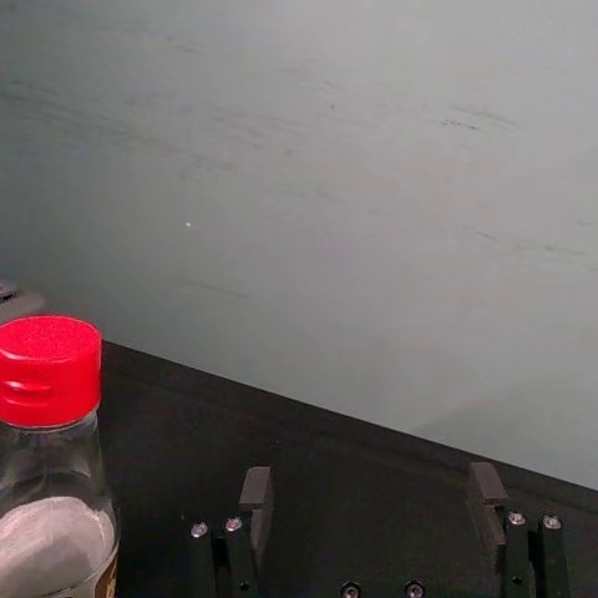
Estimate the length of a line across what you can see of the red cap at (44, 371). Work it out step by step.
Physical size: about 3.3 cm
Edge pixels: (44, 317), (44, 426)
Size in pixels = 426 - 317 = 109 px
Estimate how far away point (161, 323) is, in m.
0.780
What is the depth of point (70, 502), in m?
0.167
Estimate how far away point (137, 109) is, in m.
0.673
